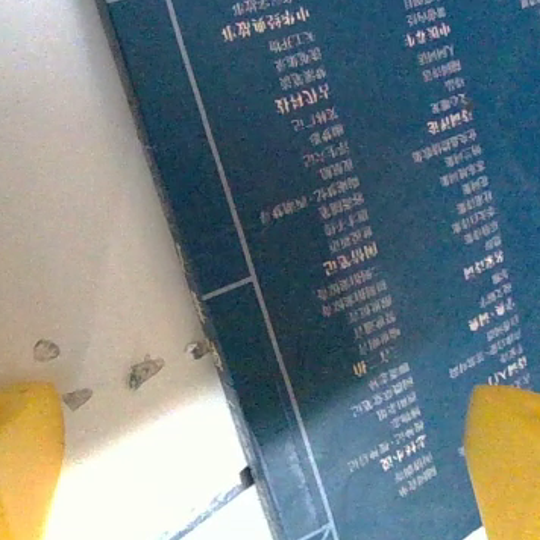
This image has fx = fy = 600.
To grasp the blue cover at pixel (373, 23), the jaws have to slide right.
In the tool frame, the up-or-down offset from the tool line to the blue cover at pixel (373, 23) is 5.1 centimetres up.
